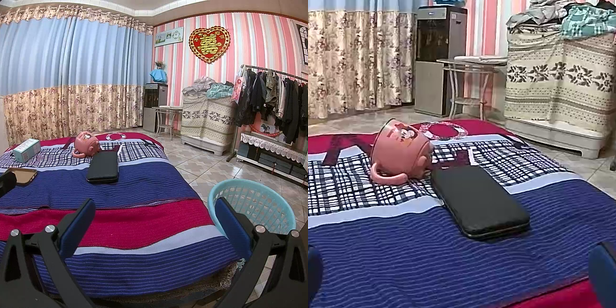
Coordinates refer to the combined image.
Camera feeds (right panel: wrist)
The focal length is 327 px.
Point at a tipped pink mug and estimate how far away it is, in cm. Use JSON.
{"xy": [399, 154], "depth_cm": 43.8}
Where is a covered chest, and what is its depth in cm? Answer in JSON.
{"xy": [564, 84], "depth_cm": 202.0}
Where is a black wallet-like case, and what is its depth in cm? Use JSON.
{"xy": [480, 202], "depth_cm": 37.9}
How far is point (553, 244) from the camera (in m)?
0.33
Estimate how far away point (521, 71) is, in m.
2.20
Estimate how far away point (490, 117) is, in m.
2.80
